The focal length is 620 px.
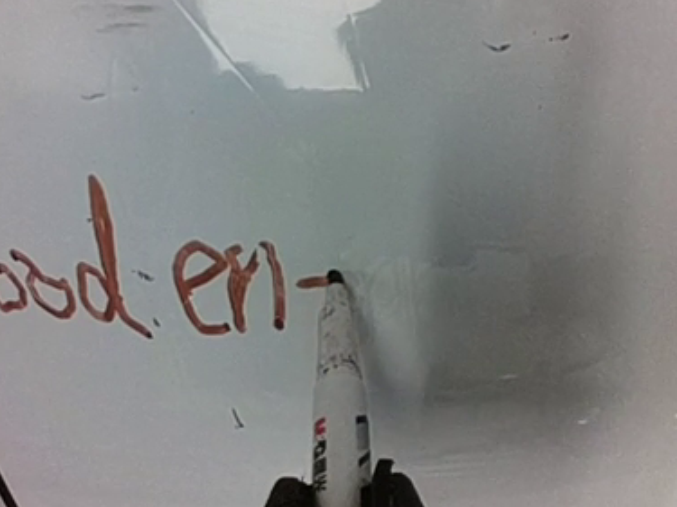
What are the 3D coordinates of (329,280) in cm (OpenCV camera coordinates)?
(-0.2, 0.6, 14.7)

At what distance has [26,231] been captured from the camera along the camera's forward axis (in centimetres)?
15.4

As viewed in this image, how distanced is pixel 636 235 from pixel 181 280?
4.33 inches

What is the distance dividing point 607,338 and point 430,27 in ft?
0.282

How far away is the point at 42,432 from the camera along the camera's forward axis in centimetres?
18.6

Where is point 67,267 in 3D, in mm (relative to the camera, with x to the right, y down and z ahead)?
(-72, 5, 157)

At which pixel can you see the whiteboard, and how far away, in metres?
(623, 172), 0.127 metres

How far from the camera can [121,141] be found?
139 millimetres

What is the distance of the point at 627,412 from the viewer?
0.152 m

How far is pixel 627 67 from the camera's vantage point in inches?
4.61

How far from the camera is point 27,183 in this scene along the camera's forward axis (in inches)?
5.80

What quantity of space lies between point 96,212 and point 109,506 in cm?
11.2

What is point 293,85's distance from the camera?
0.129 metres

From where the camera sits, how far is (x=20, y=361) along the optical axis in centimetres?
17.4

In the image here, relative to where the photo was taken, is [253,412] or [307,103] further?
[253,412]

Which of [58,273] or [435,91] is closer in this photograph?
[435,91]

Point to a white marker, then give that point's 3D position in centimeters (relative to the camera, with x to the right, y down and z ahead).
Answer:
(338, 388), at (0.0, 2.5, 11.4)

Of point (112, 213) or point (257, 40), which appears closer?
point (257, 40)

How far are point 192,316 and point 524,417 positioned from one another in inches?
3.56
